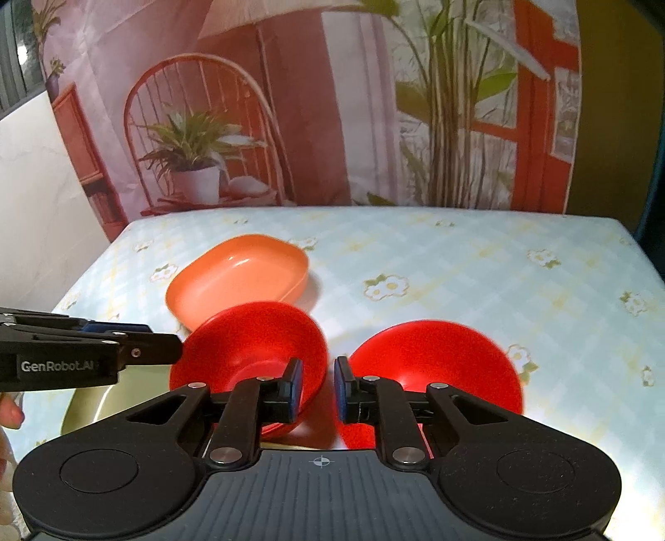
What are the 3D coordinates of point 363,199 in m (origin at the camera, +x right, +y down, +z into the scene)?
(0.058, -0.132, 0.567)

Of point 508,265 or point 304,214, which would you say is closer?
point 508,265

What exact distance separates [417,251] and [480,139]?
0.752 feet

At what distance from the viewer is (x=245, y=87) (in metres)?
0.468

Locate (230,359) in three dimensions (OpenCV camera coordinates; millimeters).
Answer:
(-78, 68, 224)

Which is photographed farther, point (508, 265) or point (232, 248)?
point (232, 248)

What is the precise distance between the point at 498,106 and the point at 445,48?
0.378 ft

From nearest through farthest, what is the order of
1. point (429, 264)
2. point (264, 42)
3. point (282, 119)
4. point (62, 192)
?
point (429, 264)
point (264, 42)
point (282, 119)
point (62, 192)

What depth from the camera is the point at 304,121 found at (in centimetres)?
49.4

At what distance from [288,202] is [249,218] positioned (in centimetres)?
13.7

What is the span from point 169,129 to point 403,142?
480 millimetres

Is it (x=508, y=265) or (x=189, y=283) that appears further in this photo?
(x=189, y=283)

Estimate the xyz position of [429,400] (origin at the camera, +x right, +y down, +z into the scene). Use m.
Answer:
(0.029, 0.038, 0.084)

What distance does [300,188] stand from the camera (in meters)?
0.591

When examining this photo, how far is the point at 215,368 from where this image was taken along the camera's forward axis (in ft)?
0.704

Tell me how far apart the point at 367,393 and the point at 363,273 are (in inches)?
10.14

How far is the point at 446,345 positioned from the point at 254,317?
14.3 centimetres

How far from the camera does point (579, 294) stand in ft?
0.883

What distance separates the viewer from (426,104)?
41.7 centimetres

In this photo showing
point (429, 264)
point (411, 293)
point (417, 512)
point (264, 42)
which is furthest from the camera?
point (264, 42)

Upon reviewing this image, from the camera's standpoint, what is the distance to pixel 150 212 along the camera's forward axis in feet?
2.437

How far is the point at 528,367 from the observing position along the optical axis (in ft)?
0.727

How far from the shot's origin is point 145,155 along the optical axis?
0.617 meters
